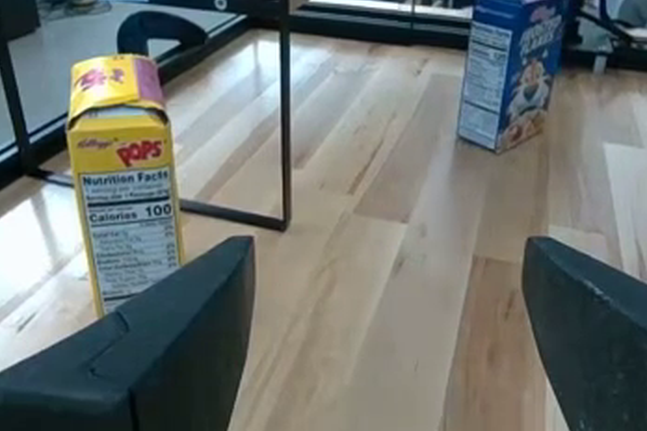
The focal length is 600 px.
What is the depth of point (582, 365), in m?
0.085
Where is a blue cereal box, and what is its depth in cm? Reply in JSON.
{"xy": [521, 10], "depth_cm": 43.0}
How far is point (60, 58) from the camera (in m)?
3.180
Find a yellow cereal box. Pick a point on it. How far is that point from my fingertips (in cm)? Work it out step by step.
Where the fingertips would meet: at (398, 267), depth: about 11.0 cm
Yellow cereal box: at (118, 130), depth: about 23.9 cm
Forward = object depth - fingertip depth = 23.9 - 11.0 = 12.9 cm
Right of the fingertips: about -9.9 cm
Down from the fingertips: about -3.1 cm
Total distance = sqrt(forward^2 + right^2 + down^2) = sqrt(12.9^2 + (-9.9)^2 + (-3.1)^2) = 16.6 cm
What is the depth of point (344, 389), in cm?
27.7
